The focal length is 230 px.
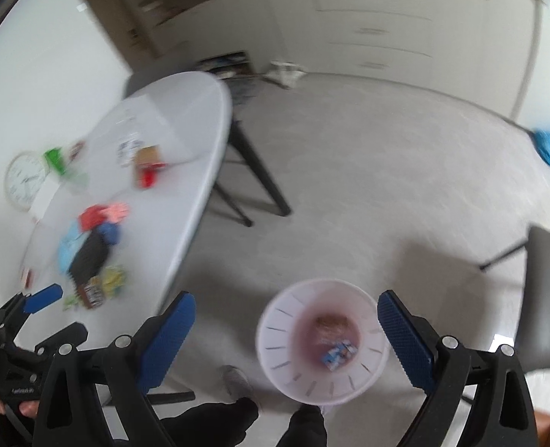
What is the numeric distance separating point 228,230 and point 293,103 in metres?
1.08

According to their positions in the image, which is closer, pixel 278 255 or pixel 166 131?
pixel 166 131

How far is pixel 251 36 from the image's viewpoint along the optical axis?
1555 mm

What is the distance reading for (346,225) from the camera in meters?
1.04

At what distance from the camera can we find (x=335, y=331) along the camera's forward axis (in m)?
0.58

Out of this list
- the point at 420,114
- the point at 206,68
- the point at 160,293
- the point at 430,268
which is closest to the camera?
the point at 160,293

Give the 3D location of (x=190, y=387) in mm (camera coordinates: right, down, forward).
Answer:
(-420, 784, 876)

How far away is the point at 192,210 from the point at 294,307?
12.97 inches

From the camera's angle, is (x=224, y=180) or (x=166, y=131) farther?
(x=224, y=180)

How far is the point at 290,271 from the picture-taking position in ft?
3.34

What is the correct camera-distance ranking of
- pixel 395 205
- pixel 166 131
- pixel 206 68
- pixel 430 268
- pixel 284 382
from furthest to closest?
pixel 206 68 > pixel 395 205 > pixel 430 268 > pixel 166 131 > pixel 284 382

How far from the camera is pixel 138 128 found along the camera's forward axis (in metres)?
0.55

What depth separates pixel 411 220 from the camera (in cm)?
95.3

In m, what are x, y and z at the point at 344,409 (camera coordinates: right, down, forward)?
(0.261, 0.723, 0.670)

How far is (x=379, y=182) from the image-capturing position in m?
1.09

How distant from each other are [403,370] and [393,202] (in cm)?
75.8

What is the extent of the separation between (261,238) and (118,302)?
0.87m

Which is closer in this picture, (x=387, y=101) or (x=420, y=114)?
(x=420, y=114)

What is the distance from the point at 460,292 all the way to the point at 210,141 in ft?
3.46

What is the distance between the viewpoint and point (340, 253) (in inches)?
38.89

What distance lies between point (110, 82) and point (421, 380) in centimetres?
138.0

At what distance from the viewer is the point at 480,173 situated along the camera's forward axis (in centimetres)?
92.4

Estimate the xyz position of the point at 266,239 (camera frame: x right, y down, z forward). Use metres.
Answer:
(-0.039, 0.075, 1.129)
